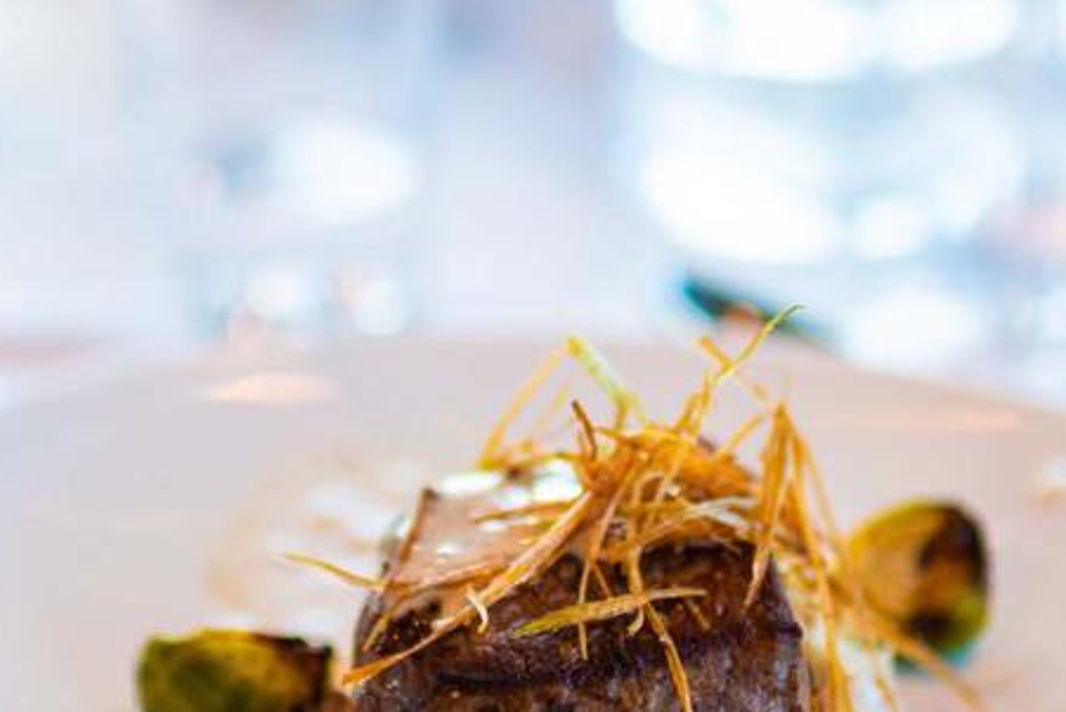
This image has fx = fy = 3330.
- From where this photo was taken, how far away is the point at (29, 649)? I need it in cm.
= 57.3
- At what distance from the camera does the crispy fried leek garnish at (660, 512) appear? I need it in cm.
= 53.1
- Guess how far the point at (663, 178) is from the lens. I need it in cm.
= 79.6
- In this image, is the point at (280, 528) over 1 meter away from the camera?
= no
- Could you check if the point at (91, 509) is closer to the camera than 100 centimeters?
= yes
